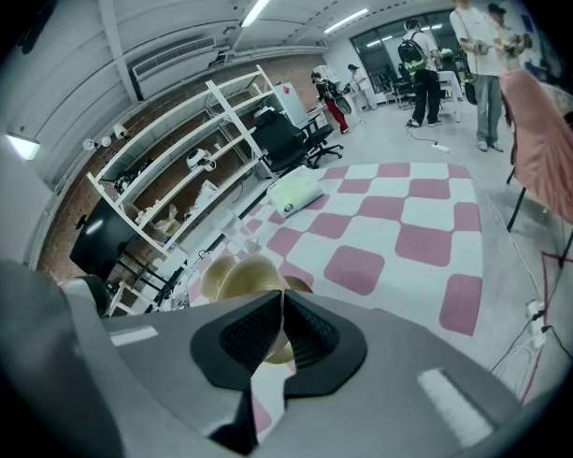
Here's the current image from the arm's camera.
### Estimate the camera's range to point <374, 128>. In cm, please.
208.3

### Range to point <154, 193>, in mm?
1653

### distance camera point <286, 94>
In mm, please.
1956

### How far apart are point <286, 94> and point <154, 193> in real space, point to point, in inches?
111.1

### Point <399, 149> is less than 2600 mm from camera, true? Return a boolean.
true

